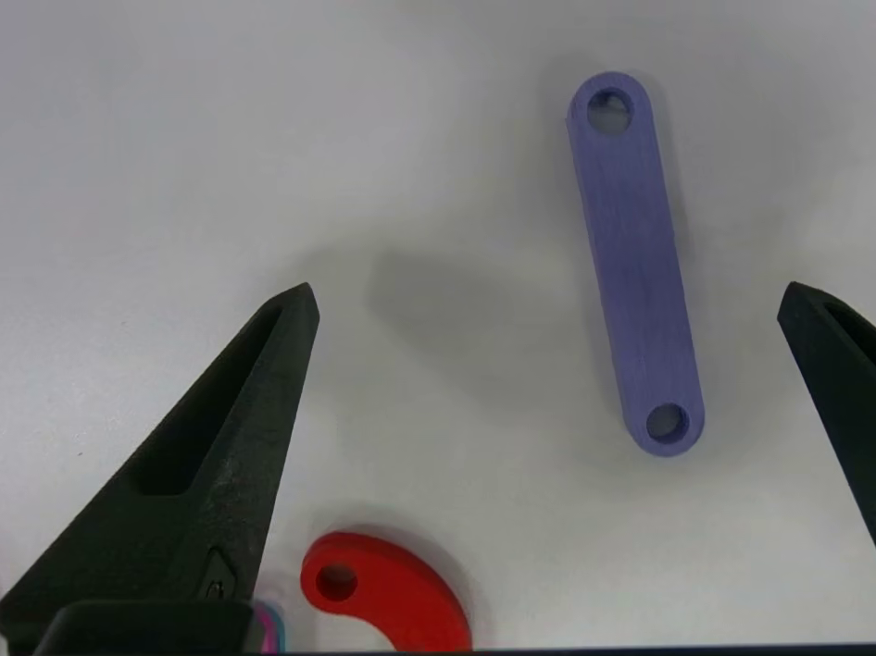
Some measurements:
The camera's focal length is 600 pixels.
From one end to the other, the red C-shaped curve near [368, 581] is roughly 0.05 m.
